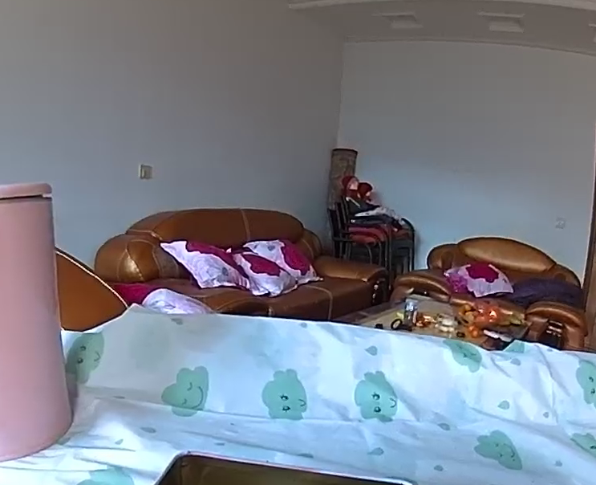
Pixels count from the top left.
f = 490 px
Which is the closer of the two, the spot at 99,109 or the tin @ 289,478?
I'd say the tin @ 289,478.
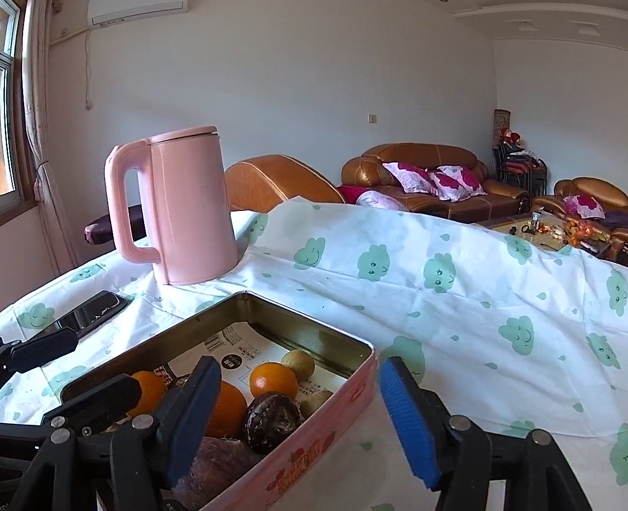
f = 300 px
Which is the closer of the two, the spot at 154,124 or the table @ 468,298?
I'd say the table @ 468,298.
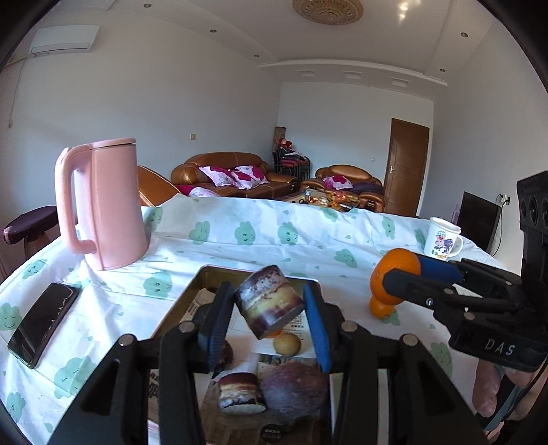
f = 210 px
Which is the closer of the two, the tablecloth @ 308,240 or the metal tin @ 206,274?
I'd say the metal tin.
